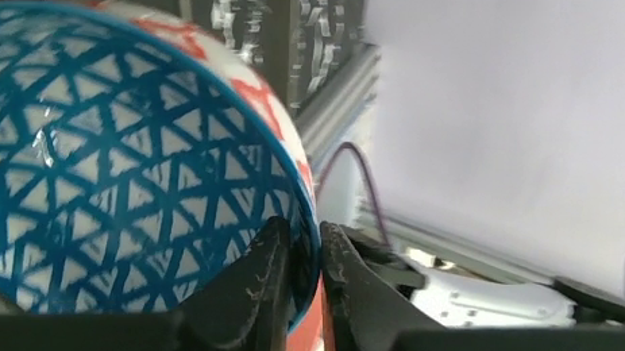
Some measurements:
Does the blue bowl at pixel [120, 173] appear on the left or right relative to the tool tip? The blue bowl? left.
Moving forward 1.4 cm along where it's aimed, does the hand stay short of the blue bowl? Yes
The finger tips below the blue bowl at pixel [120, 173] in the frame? Yes.
